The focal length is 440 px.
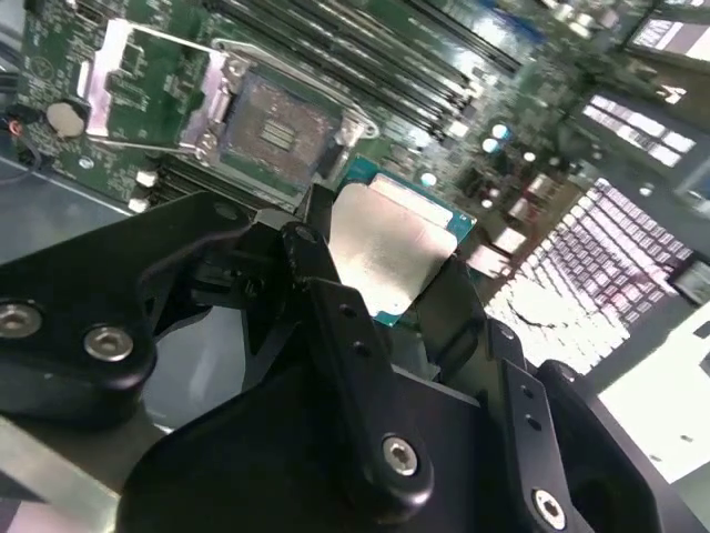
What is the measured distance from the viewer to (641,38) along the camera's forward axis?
8.97 inches

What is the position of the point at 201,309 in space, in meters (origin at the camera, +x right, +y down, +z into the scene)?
(-0.035, 0.010, 0.100)

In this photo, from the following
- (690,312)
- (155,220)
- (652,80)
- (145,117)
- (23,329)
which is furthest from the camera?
(145,117)

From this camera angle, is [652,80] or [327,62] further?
[327,62]

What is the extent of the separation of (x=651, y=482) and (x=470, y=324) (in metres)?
0.05

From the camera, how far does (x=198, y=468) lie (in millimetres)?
57

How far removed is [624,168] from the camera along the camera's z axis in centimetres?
22.3

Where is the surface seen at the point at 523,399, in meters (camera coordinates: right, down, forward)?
(0.035, 0.028, 0.089)

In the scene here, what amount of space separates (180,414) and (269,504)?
151 mm

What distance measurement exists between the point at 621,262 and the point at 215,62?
225mm

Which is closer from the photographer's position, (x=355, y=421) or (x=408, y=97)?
(x=355, y=421)

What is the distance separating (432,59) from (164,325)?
209mm

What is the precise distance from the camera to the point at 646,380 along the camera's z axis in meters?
0.16

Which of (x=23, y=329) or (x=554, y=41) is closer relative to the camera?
(x=23, y=329)

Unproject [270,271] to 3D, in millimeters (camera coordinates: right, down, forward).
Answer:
(-20, 2, 105)

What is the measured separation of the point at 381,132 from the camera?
26.3cm

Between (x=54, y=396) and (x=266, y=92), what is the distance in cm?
22.5

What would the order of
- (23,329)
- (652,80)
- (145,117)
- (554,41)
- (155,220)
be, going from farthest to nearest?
1. (145,117)
2. (554,41)
3. (652,80)
4. (155,220)
5. (23,329)

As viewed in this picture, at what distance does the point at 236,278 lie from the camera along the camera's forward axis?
0.10 meters

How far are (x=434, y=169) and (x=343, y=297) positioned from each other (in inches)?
8.03

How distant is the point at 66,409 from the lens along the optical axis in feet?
0.18

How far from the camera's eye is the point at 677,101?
18.3cm

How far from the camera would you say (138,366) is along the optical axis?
60mm
